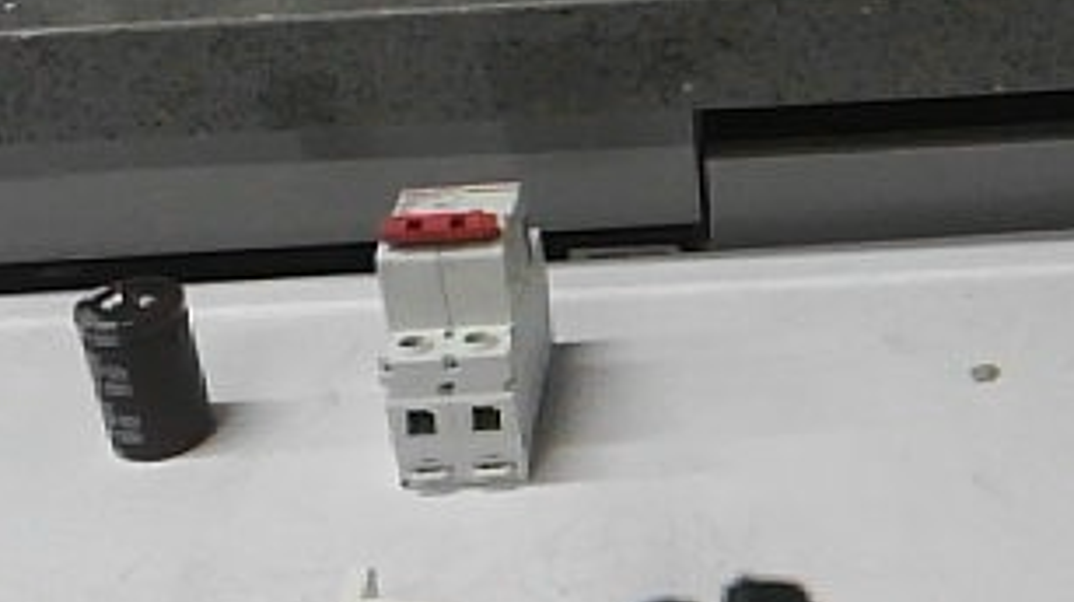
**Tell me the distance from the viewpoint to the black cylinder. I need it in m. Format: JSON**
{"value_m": 0.490}

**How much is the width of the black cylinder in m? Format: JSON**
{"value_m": 0.029}

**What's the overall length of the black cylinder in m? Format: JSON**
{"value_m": 0.053}

